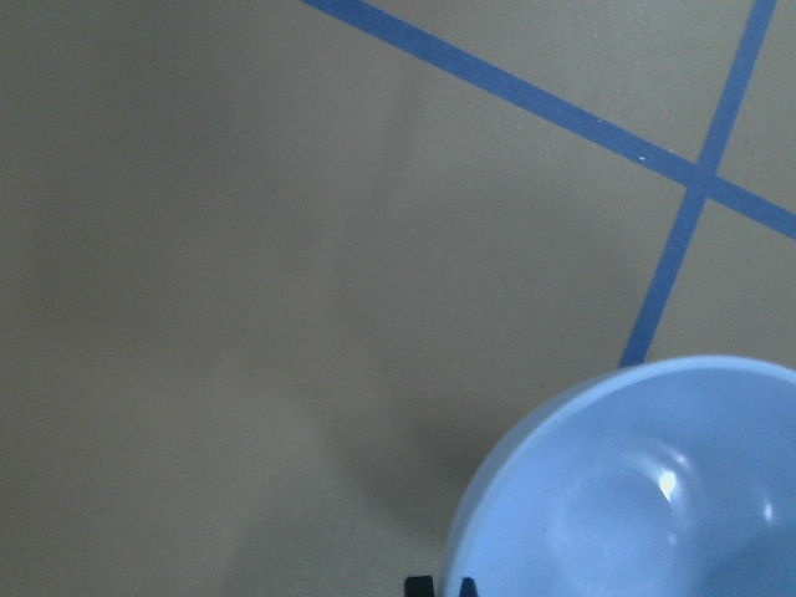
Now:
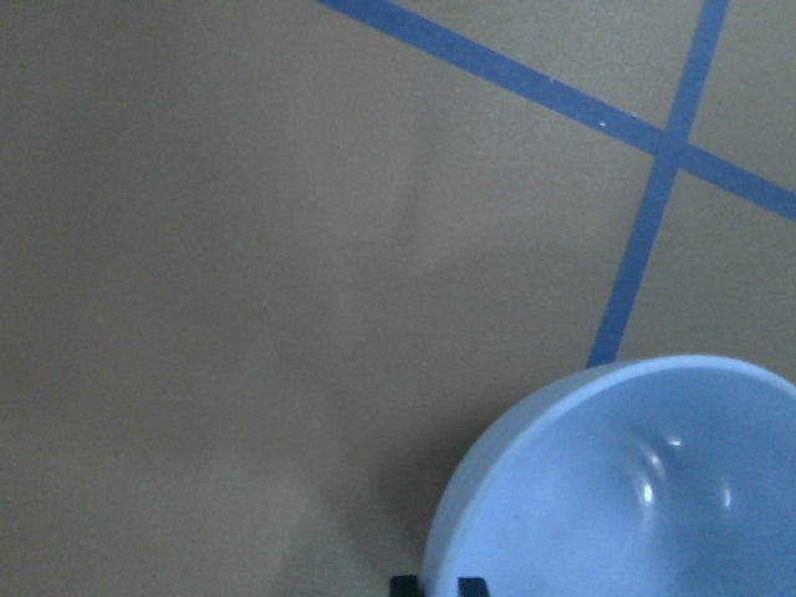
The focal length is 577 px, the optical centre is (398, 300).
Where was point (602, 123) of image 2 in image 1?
[641, 157]
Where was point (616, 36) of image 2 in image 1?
[656, 82]
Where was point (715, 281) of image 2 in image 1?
[737, 297]
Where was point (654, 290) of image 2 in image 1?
[682, 302]
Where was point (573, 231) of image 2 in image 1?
[612, 249]
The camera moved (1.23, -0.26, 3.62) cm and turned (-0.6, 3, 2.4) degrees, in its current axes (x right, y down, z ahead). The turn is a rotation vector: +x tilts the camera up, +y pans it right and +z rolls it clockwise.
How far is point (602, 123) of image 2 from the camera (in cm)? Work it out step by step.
Match in image 1: (641, 157)
Lens distortion: small
With the camera's turn undone = (641, 157) rotated by (0.6, -3, -2.4) degrees = (601, 144)
Shift in y = 144 − 123 = 21 px
Pixels from centre = 144 − 300 = -156 px
Depth = (focal length × move down − pixels from centre × move ahead) / shift = (577 × (-0.26) − (-156) × 3.62) / 21 = (-150.02 − (-564.72)) / 21 = 414.7 / 21 = 19.7 cm
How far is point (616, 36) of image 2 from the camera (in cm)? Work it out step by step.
Match in image 1: (656, 82)
Lens distortion: small
With the camera's turn undone = (656, 82) rotated by (0.6, -3, -2.4) degrees = (612, 70)
Shift in y = 70 − 36 = 34 px
Pixels from centre = 70 − 300 = -230 px
Depth = (focal length × move down − pixels from centre × move ahead) / shift = (577 × (-0.26) − (-230) × 3.62) / 34 = (-150.02 − (-832.6)) / 34 = 682.58 / 34 = 20.1 cm
